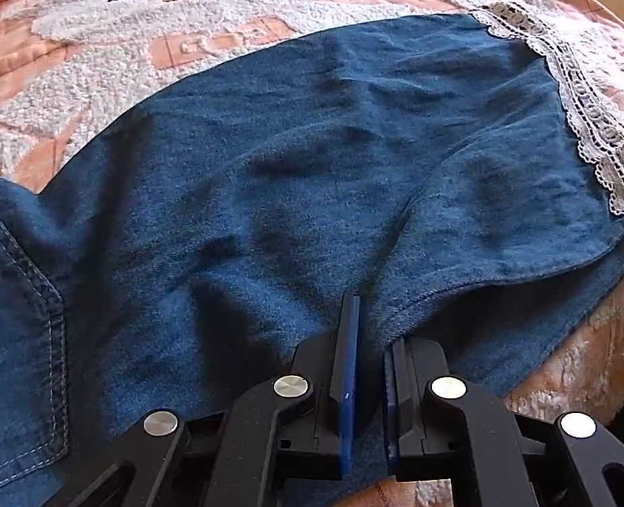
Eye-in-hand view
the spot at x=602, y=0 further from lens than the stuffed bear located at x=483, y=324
I can't spot any stuffed bear.
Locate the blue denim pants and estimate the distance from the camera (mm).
x=259, y=208, 145 mm
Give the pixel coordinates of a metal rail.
I can't find the metal rail in this picture.
